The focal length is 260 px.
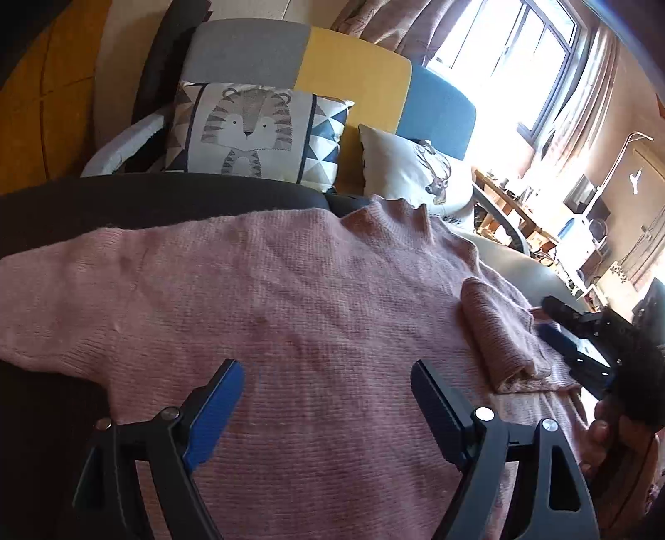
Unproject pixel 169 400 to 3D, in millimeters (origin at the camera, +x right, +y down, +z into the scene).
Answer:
(-85, 60, 109)

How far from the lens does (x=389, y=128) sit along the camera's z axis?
2.338ft

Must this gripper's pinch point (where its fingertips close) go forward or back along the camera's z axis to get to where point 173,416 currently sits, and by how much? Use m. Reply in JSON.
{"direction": "back", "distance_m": 0.065}

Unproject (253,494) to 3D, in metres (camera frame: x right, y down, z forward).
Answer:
(-0.036, 0.100, 0.091)

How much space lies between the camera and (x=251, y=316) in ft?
0.528

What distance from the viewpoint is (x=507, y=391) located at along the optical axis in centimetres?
17.6

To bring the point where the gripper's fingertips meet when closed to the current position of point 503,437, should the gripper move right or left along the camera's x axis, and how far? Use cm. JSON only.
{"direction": "right", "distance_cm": 5.2}

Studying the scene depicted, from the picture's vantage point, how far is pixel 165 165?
0.555 m

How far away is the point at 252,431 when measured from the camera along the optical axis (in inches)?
4.50

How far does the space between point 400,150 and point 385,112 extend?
16.5cm

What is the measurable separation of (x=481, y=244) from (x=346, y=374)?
411mm

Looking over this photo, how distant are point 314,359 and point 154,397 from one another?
0.099 meters

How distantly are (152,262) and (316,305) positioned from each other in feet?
0.427

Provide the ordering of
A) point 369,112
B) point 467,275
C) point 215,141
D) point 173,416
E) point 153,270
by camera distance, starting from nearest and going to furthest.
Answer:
point 173,416 < point 153,270 < point 467,275 < point 215,141 < point 369,112

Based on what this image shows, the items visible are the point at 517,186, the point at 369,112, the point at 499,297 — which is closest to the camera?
the point at 499,297

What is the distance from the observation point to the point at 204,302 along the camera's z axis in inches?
6.12

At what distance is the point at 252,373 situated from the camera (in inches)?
5.37

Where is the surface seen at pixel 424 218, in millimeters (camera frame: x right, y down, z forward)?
(126, -91, 306)

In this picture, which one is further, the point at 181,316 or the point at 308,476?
the point at 181,316

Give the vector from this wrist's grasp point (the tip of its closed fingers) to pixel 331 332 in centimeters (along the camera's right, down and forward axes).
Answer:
(0.3, -0.6, 4.1)

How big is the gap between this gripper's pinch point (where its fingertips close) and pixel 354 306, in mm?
68

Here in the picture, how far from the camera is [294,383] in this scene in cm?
14.0

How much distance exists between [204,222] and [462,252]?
0.310m

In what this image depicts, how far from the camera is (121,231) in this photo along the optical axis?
0.163 meters

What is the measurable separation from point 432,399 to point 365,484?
7.1 cm

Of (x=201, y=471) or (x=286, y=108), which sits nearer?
(x=201, y=471)

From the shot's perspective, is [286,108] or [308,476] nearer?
[308,476]
